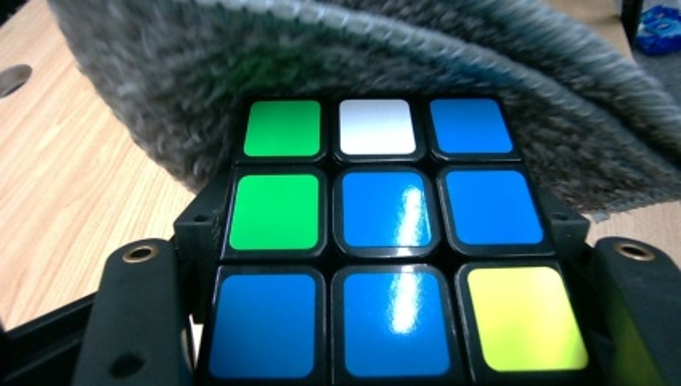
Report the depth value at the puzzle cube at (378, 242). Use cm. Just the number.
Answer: 6.9
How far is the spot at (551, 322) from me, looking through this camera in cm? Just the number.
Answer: 5.9
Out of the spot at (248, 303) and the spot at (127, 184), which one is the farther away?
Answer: spot at (127, 184)
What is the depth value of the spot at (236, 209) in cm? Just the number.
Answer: 7.4
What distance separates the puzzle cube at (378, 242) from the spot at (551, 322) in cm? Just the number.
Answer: 3.3
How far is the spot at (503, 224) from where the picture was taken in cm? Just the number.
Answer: 7.0
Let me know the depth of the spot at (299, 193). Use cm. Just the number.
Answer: 7.5
